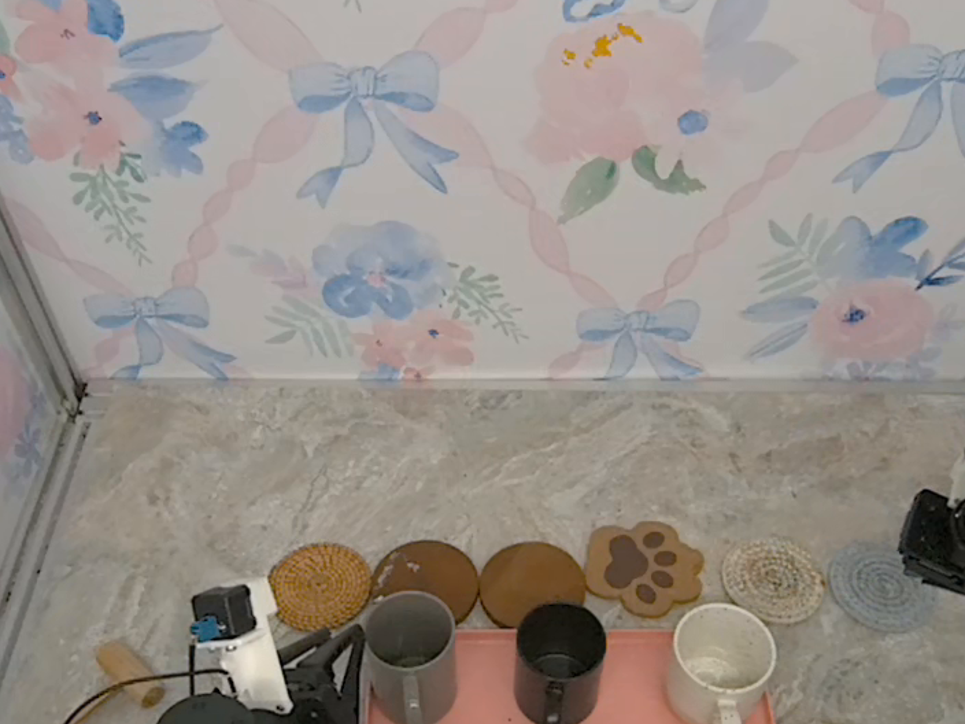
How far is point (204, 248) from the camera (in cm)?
111.8
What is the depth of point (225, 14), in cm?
92.5
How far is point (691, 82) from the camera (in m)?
0.982
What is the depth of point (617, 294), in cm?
117.5
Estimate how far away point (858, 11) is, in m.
0.923
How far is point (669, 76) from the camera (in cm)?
96.8
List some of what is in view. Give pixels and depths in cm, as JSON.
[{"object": "cork paw print coaster", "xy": [647, 568], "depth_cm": 106.2}, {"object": "plain brown wooden coaster", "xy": [516, 579], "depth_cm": 105.0}, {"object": "brown wooden coaster white streak", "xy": [432, 568], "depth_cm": 105.8}, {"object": "wooden mallet", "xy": [117, 665], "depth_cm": 97.7}, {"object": "white speckled mug", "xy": [724, 654], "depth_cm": 95.0}, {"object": "black ceramic mug", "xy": [558, 652], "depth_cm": 93.8}]
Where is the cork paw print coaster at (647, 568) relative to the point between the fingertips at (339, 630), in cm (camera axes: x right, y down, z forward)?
27.6, -2.6, 28.1
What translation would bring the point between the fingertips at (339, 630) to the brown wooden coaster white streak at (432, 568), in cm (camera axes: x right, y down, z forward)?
5.3, -2.7, 27.8
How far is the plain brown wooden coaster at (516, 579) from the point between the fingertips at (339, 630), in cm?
30.3
